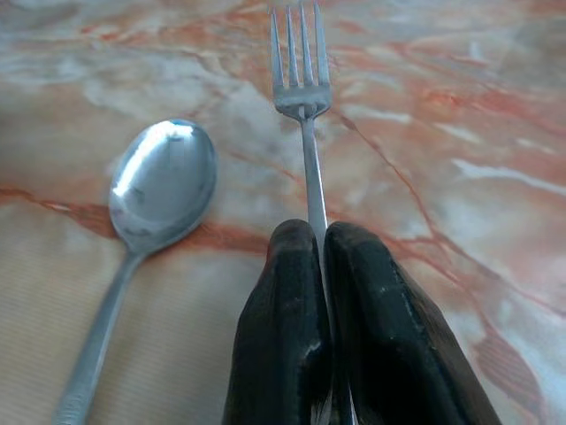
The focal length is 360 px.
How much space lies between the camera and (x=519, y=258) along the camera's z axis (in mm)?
126

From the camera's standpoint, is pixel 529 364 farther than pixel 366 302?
Yes

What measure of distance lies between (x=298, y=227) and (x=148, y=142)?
0.241 feet

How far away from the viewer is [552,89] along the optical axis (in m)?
0.204

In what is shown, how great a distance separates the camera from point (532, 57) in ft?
0.759

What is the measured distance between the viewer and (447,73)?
8.59 inches

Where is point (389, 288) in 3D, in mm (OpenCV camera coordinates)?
(19, 14, 64)

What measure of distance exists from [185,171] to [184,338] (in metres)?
0.061

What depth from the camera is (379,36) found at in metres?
0.252

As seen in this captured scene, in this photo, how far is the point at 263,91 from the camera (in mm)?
201

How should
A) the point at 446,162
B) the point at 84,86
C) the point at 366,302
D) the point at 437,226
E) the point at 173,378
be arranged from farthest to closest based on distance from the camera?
1. the point at 84,86
2. the point at 446,162
3. the point at 437,226
4. the point at 173,378
5. the point at 366,302

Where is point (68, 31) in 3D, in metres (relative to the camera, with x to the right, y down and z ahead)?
(-0.154, -0.129, 0.257)

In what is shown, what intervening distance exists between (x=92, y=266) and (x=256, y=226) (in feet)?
0.190

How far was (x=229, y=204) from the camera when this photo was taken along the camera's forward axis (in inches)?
5.53

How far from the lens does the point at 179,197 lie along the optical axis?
0.430ft

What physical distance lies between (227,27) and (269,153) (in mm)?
151

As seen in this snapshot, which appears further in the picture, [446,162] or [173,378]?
[446,162]

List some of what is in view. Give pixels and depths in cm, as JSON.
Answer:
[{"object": "fork", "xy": [305, 132], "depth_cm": 15.2}]
